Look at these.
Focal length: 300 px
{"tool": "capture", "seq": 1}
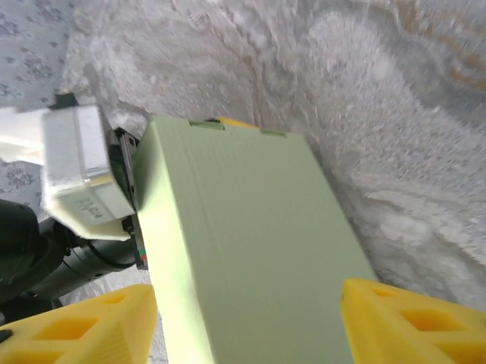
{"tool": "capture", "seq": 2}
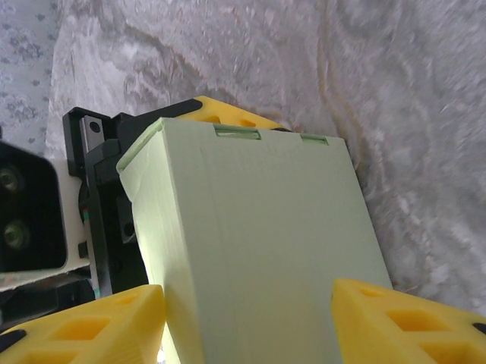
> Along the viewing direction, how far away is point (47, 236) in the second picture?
10.8 cm
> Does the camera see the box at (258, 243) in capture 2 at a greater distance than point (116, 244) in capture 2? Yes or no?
no
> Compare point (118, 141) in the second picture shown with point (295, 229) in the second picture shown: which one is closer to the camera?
point (295, 229) in the second picture shown
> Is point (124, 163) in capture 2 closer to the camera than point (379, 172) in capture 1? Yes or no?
yes
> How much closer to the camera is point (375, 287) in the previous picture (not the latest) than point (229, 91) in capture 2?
12.8 cm
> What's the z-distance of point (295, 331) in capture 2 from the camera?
9.3 cm
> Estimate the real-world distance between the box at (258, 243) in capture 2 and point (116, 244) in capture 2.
6.6 cm
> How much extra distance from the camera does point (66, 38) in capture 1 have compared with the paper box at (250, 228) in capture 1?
49.5 cm
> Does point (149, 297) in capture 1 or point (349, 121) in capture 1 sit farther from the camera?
point (349, 121) in capture 1
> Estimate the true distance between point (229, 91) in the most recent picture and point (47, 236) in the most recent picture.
14.6 cm
